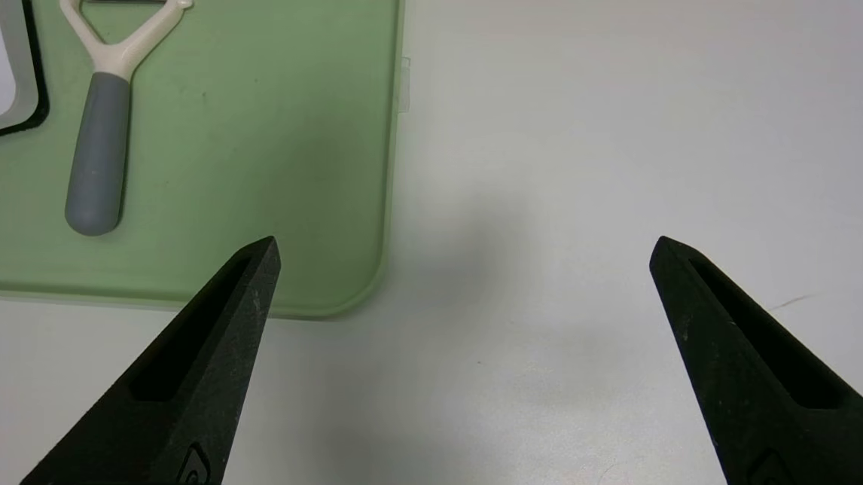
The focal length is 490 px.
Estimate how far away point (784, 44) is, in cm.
24.9
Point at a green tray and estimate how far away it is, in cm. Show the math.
Pixel: (274, 150)
Edges: (167, 35), (167, 300)
Size in the image = 300 - 35 = 265 px
True size ≈ 14.8 cm
Distance from the camera = focal length * true size / size in the image = 490 * 14.8 / 265 = 27.4 cm
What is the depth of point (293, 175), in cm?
25.9
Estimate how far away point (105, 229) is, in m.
0.250
